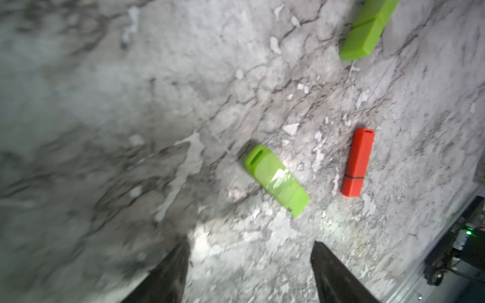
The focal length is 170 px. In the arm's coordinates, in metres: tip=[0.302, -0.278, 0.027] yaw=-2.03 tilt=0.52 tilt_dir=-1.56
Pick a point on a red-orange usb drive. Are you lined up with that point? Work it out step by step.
Red-orange usb drive: at (362, 141)
Where the gripper would land: (235, 230)
Gap right in the image ≈ 0.107 m
Gap up in the image ≈ 0.048 m
Image right, in the arm's axes = (cos(yaw), sin(yaw)) = (cos(-2.03), sin(-2.03)) = (-0.443, -0.896)
Image up, in the arm's axes = (-sin(yaw), cos(yaw)) = (0.896, -0.443)
Move = gap right × image right + gap up × image up = 0.107 × (-0.443, -0.896) + 0.048 × (0.896, -0.443) = (-0.004, -0.117) m
Goal = tip + move = (0.302, -0.278) + (-0.004, -0.117) = (0.298, -0.395) m
Length of the move = √((-0.004)² + (-0.117)²) = 0.117 m
Lined up (within 0.02 m)? 0.117 ≥ 0.02, so no
